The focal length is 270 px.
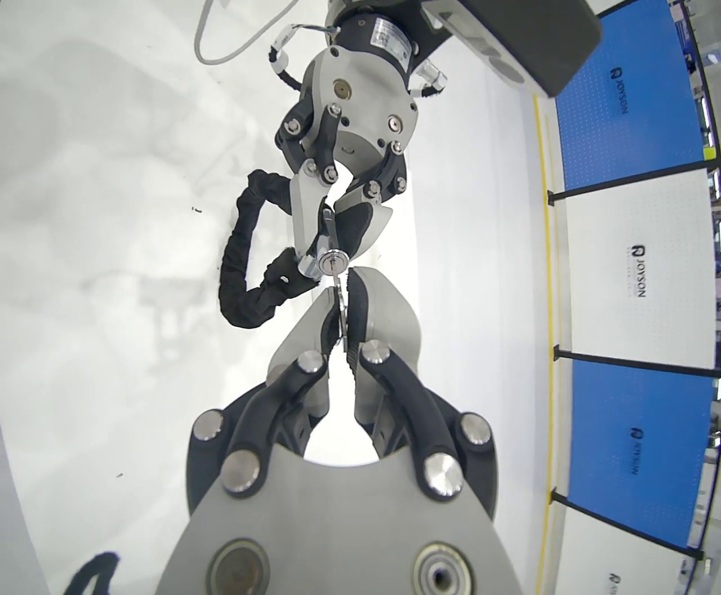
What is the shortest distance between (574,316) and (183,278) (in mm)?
3274

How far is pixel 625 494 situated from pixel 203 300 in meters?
3.664

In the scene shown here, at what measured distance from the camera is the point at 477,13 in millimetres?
84

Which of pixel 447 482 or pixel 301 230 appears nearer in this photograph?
pixel 447 482

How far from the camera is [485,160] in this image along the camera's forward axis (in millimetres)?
1842

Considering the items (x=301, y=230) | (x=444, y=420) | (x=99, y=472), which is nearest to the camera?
(x=444, y=420)

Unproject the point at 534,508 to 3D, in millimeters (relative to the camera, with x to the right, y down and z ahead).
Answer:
(1678, 2031, 2282)

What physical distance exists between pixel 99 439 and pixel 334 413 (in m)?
0.315

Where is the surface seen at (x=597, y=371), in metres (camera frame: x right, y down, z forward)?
(2.338, 0.797, 2.394)

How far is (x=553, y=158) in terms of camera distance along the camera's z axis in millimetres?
2498

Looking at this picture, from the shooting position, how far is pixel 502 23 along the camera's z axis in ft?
0.282

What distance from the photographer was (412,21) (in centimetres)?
15.5

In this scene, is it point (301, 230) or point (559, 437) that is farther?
point (559, 437)

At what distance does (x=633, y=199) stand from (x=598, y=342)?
4.293 ft

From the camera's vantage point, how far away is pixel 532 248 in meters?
2.260

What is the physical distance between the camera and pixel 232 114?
363 millimetres

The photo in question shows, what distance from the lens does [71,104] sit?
0.865 feet
